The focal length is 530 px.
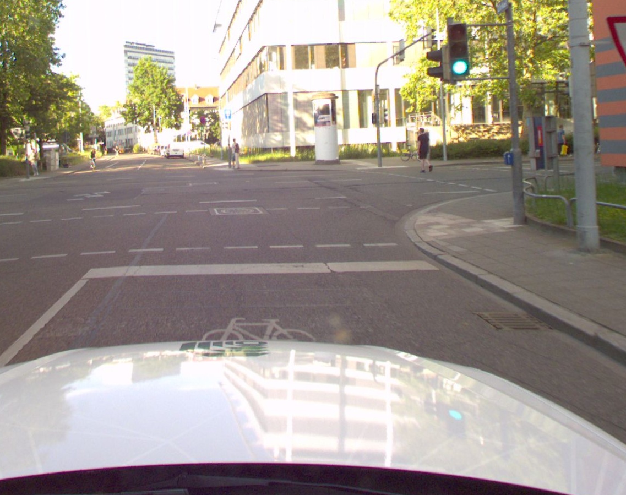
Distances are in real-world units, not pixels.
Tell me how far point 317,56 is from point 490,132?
44.9 feet

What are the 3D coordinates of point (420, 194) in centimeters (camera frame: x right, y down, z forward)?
(264, -142, 1459)

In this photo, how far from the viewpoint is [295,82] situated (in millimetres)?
41044

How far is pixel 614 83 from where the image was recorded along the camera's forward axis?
41.5 ft

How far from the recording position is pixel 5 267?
6906 millimetres

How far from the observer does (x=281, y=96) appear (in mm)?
41133

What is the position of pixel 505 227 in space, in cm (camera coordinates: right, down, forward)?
(285, -37, 903)

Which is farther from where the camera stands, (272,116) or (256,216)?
(272,116)

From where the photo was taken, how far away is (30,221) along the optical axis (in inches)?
440

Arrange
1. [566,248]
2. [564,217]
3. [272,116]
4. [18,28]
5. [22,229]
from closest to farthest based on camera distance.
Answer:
[566,248] → [564,217] → [22,229] → [18,28] → [272,116]

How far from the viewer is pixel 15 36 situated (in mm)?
24368

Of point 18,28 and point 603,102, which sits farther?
point 18,28

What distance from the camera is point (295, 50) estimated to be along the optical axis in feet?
149

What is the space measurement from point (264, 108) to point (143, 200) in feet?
98.3

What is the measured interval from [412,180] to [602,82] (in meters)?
6.51

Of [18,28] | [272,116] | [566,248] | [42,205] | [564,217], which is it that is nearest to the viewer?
[566,248]

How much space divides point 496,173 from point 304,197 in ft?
30.0

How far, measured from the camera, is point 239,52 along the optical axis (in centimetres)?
5662

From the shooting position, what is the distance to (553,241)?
25.2 feet

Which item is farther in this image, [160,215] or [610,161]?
[610,161]

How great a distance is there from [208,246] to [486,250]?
12.2ft

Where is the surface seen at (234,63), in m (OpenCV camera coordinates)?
(-9.86, -22.34, 63.24)

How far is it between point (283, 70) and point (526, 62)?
17061mm
